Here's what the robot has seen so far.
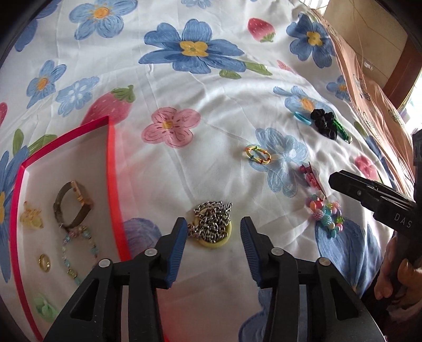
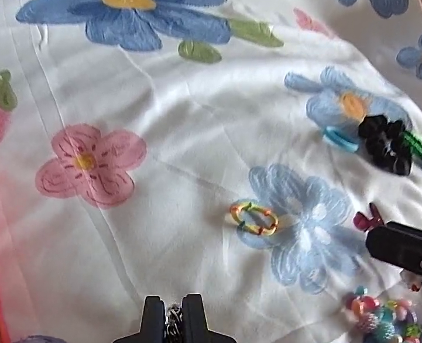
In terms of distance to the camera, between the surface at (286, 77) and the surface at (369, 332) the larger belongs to the surface at (286, 77).
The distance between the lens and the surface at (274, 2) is 55.5 cm.
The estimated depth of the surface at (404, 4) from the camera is 61.7 cm.
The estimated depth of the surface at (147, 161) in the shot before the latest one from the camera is 18.0 cm.
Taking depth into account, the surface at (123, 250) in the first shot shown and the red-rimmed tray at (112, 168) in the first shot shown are 8.9 cm apart.
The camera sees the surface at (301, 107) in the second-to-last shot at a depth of 28.6 cm.
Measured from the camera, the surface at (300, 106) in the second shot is 36.2 cm away.
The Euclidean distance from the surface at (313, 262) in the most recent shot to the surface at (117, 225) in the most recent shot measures 13.5 cm.
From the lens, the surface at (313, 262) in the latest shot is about 24.0 cm away.
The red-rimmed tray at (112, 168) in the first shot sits 15.2 cm from the camera.
